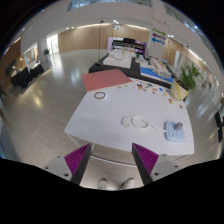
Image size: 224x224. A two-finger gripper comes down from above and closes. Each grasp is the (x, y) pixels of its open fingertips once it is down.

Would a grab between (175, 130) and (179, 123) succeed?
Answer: Yes

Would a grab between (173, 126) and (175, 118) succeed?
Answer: No

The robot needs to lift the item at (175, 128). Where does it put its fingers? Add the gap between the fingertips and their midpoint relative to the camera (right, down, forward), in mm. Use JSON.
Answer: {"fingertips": [[175, 121], [180, 132]], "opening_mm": 75, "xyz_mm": [366, 85, 376]}

